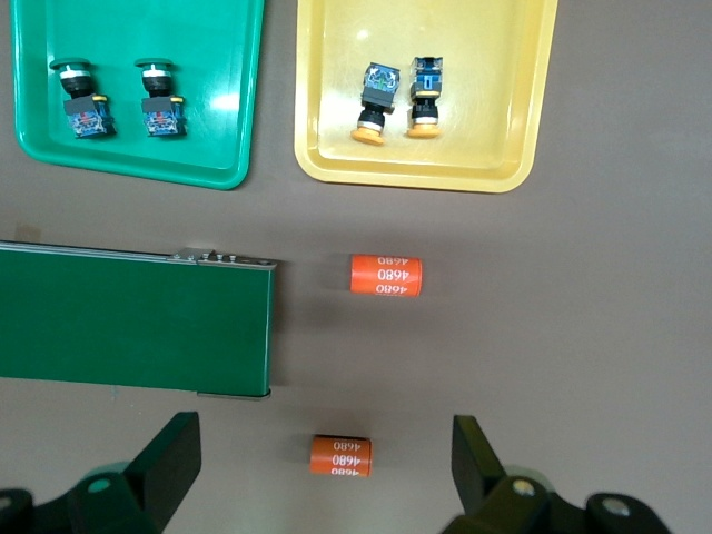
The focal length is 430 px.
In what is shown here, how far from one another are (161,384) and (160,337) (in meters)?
0.06

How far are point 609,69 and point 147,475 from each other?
568 millimetres

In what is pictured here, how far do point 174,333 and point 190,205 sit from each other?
0.496ft

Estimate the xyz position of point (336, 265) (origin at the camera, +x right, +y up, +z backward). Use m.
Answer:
(-0.028, 0.004, -0.529)

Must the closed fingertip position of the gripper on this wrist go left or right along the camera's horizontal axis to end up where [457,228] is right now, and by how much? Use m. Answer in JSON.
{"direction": "right", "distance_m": 0.130}

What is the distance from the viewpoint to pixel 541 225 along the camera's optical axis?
0.52m

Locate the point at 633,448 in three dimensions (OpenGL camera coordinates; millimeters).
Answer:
(383, -252, -595)

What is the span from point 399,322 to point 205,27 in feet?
1.33

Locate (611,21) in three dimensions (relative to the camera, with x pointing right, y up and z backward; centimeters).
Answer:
(27.5, 27.0, -46.6)

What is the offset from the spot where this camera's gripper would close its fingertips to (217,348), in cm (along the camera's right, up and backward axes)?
(-14.7, -3.0, -31.6)

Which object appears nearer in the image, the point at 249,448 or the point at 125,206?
the point at 125,206

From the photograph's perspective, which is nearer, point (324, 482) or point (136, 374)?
point (136, 374)

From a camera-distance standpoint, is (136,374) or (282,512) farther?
(282,512)

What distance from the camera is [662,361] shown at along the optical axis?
56.4 centimetres

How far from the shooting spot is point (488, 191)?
1.608 ft

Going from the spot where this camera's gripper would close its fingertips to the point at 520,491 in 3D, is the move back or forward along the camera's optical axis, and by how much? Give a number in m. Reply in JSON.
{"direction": "back", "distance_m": 0.062}

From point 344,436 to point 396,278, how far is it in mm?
249

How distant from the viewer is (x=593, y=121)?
49.1 cm

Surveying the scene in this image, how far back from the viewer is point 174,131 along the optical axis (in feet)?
1.53

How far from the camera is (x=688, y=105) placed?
0.49m

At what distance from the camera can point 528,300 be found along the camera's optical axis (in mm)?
542

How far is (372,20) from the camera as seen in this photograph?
1.523 ft

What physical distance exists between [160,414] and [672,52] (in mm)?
760

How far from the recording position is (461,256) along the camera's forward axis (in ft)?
1.73

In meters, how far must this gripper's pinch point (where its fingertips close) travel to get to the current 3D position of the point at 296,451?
0.47
